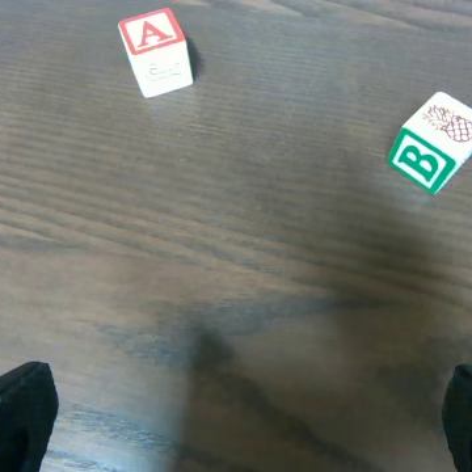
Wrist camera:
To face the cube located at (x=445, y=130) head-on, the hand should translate 9.1 centimetres right and 3.1 centimetres up.
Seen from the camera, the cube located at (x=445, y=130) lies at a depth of 19.2 centimetres.
